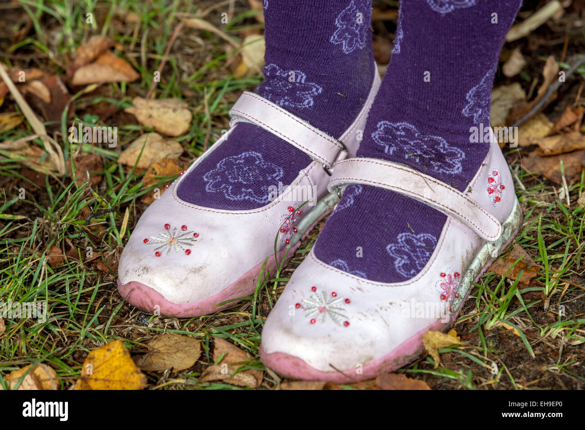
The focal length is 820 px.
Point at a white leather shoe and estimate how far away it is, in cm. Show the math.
Position in the image: (230, 239)
Edges: (133, 304), (379, 85)
Size in pixels = √((379 - 133)² + (304 - 85)²) = 329 px
True size ≈ 17.1 cm
Depth = focal length · true size / size in pixels = 820 · 17.1 / 329 = 42.6 cm
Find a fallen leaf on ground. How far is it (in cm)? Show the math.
Position in the image: (110, 369)
Edges: (81, 369), (143, 373)
Size in pixels = √((143 - 81)² + (373 - 369)²) = 62 px
True size ≈ 2.9 cm
Depth = focal length · true size / size in pixels = 820 · 2.9 / 62 = 38.4 cm
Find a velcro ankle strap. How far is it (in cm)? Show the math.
Position in the image: (416, 190)
Edges: (335, 163), (501, 225)
Size in pixels = √((501 - 335)² + (225 - 163)²) = 177 px
True size ≈ 8.7 cm
Depth = focal length · true size / size in pixels = 820 · 8.7 / 177 = 40.3 cm
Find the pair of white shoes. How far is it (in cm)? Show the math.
Position in the image: (319, 291)
Edges: (120, 262), (512, 238)
Size in pixels = √((512 - 120)² + (262 - 238)²) = 393 px
True size ≈ 19.7 cm
Depth = focal length · true size / size in pixels = 820 · 19.7 / 393 = 41.1 cm
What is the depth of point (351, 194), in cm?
41.8
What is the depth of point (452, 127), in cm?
39.9
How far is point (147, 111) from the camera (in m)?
0.564
